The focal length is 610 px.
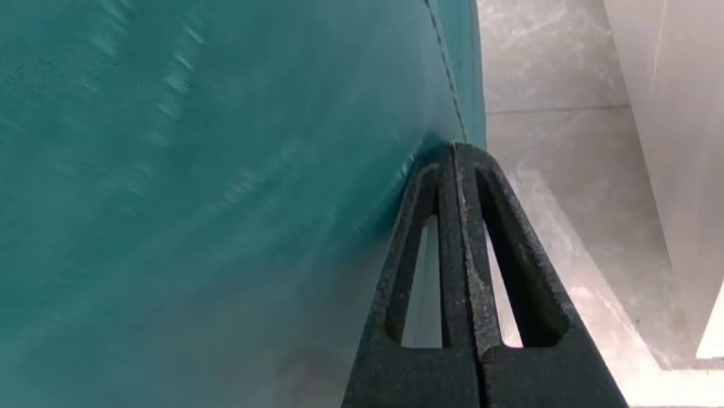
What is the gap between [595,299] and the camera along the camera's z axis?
2.840 ft

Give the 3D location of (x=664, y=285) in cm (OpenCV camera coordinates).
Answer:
(43.7, 11.7, 84.8)

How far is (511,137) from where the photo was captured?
44.46 inches

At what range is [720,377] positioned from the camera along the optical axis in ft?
2.45

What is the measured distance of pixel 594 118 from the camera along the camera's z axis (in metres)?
1.13

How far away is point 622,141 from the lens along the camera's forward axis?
1071 mm

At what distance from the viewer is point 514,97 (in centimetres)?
121.6

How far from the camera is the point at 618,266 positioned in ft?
2.93

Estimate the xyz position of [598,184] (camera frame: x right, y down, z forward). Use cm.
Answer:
(40.7, -3.5, 101.3)

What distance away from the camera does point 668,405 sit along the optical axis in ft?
2.42

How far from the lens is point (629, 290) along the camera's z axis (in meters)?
0.86
